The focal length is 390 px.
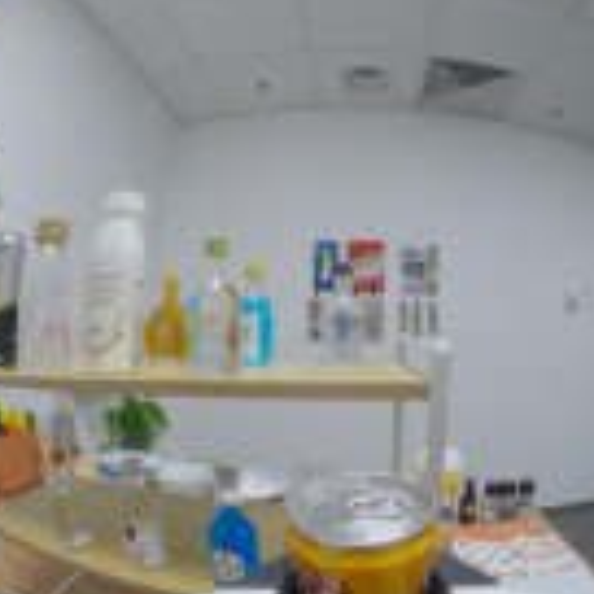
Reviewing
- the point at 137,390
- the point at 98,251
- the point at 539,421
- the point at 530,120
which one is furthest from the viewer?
the point at 530,120

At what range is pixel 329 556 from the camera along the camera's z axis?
0.266ft

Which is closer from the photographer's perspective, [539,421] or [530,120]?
[539,421]

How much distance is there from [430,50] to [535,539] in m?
2.067

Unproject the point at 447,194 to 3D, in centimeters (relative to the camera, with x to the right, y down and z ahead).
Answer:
(84.8, -63.3, 206.4)

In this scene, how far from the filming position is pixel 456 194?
205.7cm

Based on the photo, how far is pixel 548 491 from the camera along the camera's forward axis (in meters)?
1.739

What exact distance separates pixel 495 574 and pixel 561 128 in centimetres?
263.5

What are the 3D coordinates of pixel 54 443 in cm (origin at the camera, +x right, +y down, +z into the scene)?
(-58.1, 29.8, 70.6)

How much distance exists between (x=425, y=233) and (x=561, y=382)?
1199mm

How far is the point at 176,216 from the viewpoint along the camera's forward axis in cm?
229.2

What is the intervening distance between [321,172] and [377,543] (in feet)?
7.424

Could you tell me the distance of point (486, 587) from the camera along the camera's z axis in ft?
0.226

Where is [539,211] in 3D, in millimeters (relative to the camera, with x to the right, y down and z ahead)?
(1439, -596, 1969)

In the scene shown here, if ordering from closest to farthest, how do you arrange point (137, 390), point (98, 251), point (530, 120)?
point (137, 390)
point (98, 251)
point (530, 120)

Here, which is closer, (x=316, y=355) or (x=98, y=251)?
(x=98, y=251)

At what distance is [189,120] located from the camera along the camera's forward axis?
2356 millimetres

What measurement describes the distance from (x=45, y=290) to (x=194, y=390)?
0.634 feet

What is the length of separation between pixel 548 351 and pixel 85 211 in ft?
8.344

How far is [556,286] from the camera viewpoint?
6.221 feet

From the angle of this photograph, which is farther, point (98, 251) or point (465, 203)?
point (465, 203)

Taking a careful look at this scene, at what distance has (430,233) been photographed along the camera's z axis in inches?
80.63

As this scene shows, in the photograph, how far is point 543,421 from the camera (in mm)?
1807
